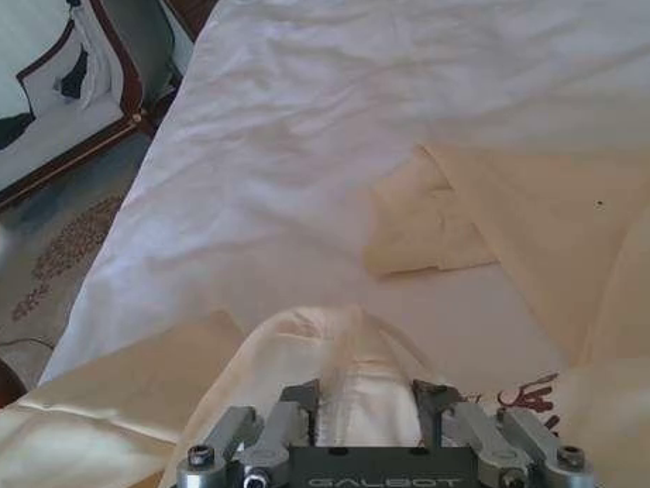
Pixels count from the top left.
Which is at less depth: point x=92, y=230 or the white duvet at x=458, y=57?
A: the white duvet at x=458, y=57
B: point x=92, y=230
A: the white duvet at x=458, y=57
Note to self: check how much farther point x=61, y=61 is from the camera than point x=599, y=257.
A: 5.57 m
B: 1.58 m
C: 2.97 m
C: 2.97 m
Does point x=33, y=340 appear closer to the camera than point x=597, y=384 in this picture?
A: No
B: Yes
A: No
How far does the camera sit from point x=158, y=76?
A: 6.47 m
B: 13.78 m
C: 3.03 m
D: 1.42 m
C: 3.03 m
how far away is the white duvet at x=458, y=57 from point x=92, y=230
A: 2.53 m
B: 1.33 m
A: 2.53 m
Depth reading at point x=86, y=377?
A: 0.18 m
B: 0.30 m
B: 0.30 m
